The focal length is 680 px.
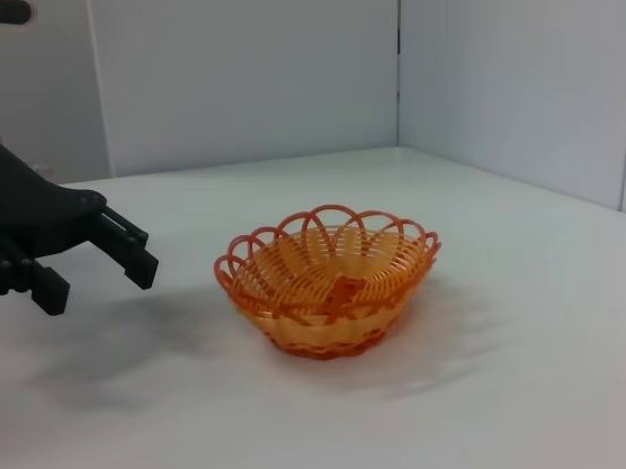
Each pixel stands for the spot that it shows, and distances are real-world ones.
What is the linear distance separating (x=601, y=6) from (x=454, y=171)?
0.251 m

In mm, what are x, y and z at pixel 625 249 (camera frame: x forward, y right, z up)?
(536, 247, -12)

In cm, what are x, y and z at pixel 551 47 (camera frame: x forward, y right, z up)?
(68.0, 23.8, 18.7)

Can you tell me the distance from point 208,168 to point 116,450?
1.923 feet

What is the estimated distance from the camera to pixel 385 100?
954mm

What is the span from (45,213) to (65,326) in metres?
0.088

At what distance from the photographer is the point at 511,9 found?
72.4 cm

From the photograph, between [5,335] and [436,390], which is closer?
[436,390]

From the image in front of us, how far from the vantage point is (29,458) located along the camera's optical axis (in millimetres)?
308

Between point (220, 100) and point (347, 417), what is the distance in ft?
1.991

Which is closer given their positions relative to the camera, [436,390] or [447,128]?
[436,390]

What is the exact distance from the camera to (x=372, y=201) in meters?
0.690

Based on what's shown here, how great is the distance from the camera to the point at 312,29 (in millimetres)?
885

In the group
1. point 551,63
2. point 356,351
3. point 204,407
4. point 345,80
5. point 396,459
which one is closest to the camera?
point 396,459

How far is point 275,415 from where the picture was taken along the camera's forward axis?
13.07 inches

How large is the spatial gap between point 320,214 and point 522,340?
28.8 cm

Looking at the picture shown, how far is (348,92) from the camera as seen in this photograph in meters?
0.929

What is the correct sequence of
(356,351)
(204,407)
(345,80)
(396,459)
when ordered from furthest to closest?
(345,80) → (356,351) → (204,407) → (396,459)

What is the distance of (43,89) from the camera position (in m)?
0.926

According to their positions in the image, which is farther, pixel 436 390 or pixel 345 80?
pixel 345 80

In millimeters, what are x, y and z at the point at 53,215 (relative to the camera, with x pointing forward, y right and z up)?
(383, -143, 11)

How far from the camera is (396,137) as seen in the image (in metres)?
0.977

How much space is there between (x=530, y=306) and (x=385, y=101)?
1.860 feet
